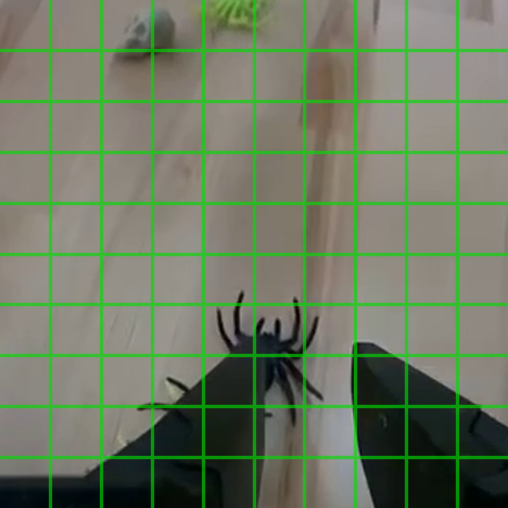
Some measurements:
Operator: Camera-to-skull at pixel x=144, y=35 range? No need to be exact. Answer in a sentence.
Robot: That's 0.18 m.
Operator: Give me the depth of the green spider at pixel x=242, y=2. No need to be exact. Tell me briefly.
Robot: 0.19 m from the camera.
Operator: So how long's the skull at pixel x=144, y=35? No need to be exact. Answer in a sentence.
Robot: That's around 0.02 m.
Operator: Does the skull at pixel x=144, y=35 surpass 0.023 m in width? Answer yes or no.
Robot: no
